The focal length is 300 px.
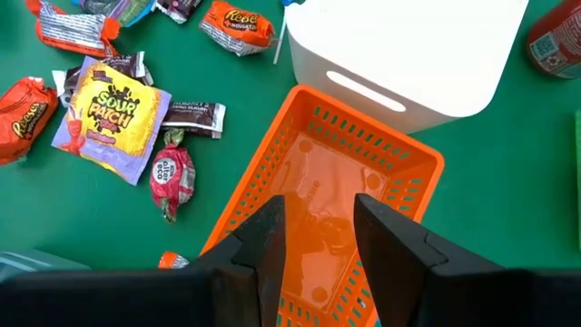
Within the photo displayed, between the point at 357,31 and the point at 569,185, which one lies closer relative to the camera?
the point at 357,31

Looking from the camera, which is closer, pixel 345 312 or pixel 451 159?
pixel 345 312

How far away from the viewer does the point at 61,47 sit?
0.244 metres

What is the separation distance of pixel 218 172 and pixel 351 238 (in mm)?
122

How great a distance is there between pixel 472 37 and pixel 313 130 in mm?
121

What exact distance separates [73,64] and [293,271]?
260 mm

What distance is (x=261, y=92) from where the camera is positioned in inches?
10.19

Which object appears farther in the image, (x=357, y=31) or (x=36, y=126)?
(x=36, y=126)

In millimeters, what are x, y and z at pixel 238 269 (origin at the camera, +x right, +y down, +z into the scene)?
(-10, 21, 58)

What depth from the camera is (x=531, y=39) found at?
0.260 meters

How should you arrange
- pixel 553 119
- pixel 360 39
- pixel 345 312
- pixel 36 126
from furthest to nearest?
pixel 553 119 > pixel 36 126 > pixel 345 312 > pixel 360 39

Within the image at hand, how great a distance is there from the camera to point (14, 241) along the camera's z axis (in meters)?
0.233

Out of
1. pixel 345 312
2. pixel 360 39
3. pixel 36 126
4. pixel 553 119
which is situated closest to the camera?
pixel 360 39

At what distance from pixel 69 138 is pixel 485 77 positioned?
30.7 centimetres

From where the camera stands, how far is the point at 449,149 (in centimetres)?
25.5

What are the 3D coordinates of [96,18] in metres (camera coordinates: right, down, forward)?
(-0.157, -0.118, 0.240)

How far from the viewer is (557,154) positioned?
10.12 inches

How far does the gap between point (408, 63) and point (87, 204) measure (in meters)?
0.261

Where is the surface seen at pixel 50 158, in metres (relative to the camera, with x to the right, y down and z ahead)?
(-0.198, -0.004, 0.244)

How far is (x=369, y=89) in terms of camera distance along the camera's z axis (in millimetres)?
189

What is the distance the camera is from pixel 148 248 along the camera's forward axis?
23.5cm

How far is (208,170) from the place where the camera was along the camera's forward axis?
0.808 ft

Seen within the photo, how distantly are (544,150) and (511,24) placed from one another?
13.4 centimetres
